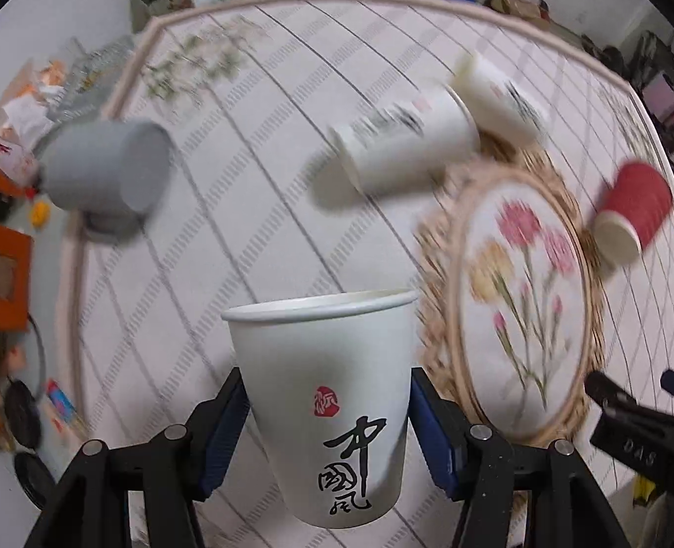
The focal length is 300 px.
Q: distance between point x=462, y=267 and point x=496, y=419 in metres? Number only.
0.127

Report the depth value at point x=496, y=419. (Unit: metres) Number only.
0.200

Distance of point x=174, y=245 relative to point x=151, y=104 in metres? Number only.
0.182

